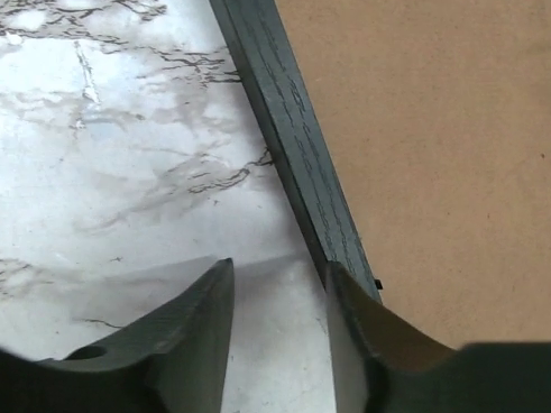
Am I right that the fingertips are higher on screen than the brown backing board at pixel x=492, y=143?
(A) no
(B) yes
A
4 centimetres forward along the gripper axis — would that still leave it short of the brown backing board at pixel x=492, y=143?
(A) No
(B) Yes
B
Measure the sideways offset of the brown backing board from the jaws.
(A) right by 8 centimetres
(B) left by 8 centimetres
A
